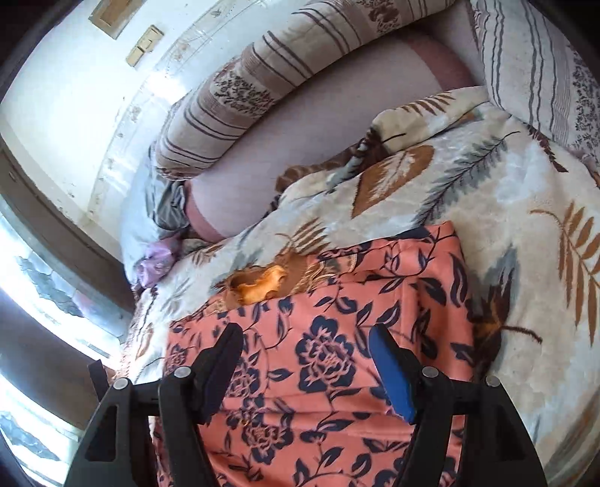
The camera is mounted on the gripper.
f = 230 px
The range from the camera to pixel (216, 295) is 15.3 inches.
How much farther the gold embroidered neckline near (258, 280) is than pixel (291, 445) from the camera: 6.7 inches.
In camera coordinates, pixel (290, 276) has a depth of 11.7 inches.
The depth at pixel (335, 185) is 14.9 inches.
Measured from the camera, the farther of pixel (228, 245) and pixel (452, 321) is pixel (228, 245).
The vector from pixel (306, 114) to the gold embroidered neckline near (258, 280) has a length of 12.3 inches.
